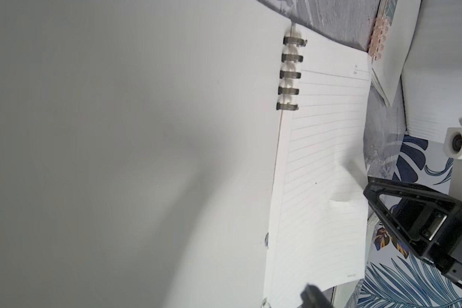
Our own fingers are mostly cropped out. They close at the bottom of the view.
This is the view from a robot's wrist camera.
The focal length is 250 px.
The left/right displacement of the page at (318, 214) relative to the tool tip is 0.085 metres to the right.
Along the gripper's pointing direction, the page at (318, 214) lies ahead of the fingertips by 0.162 metres.
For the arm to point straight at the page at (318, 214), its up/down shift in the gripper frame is 0.091 metres down.
